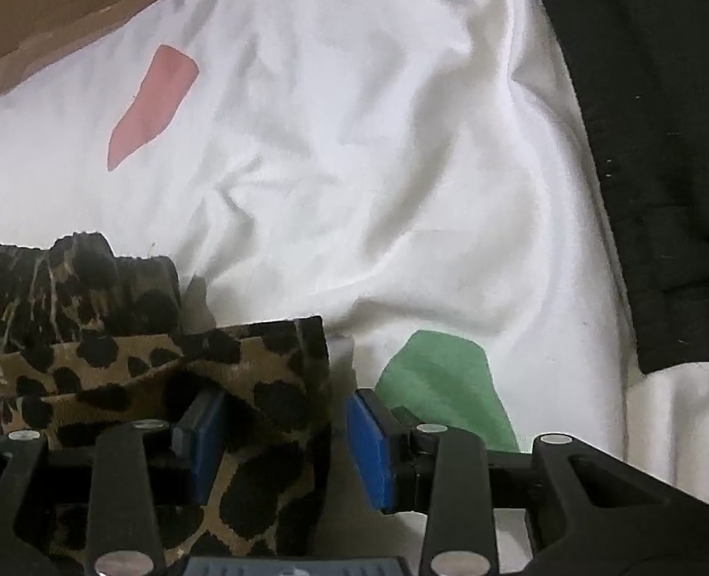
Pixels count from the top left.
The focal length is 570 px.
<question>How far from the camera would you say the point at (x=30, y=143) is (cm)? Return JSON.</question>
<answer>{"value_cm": 34.4}</answer>
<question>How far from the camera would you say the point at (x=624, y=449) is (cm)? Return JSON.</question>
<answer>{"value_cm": 15.1}</answer>
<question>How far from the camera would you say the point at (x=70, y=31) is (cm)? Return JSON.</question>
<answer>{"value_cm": 40.7}</answer>
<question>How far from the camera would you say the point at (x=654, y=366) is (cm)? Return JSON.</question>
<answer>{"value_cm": 16.1}</answer>
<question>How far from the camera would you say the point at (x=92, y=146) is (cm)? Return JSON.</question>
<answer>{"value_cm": 31.1}</answer>
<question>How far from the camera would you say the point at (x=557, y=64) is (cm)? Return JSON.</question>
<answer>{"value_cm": 20.7}</answer>
